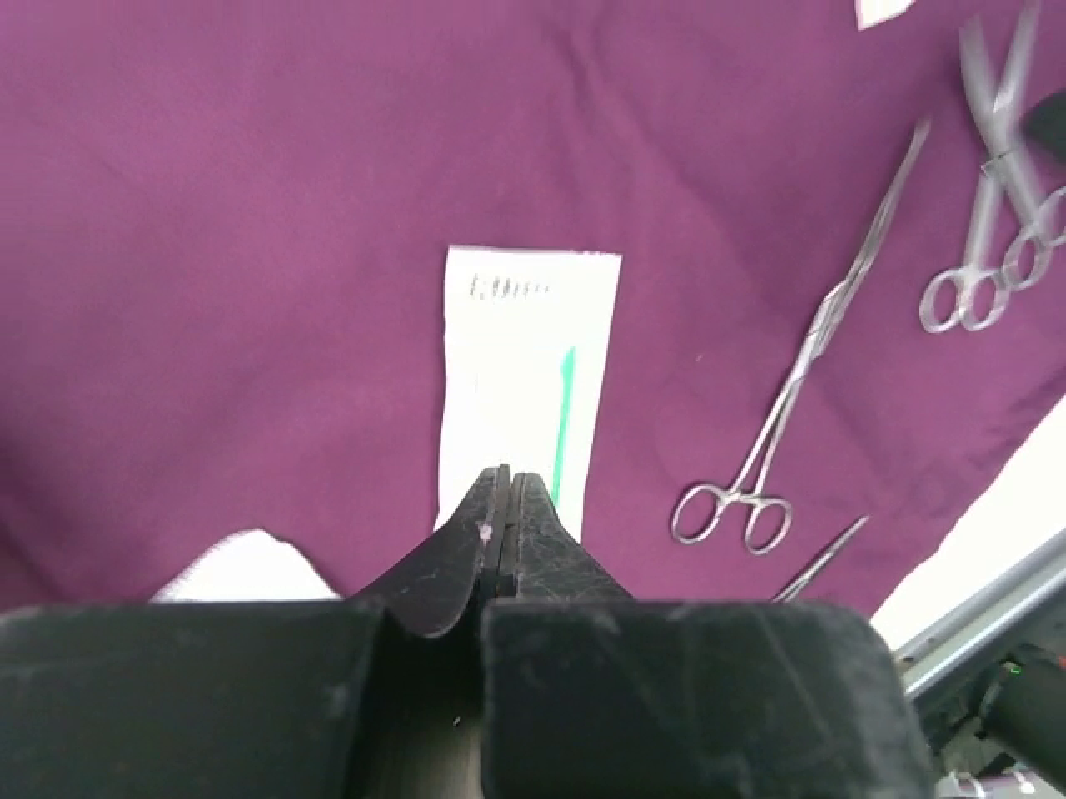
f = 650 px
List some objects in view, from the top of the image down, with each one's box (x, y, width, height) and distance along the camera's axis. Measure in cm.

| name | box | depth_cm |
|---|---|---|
| long silver forceps | [670, 120, 259, 436] | 28.7 |
| long silver forceps | [919, 171, 92, 162] | 29.7 |
| white suture packet | [435, 246, 186, 295] | 22.6 |
| black plastic part | [984, 659, 82, 133] | 37.4 |

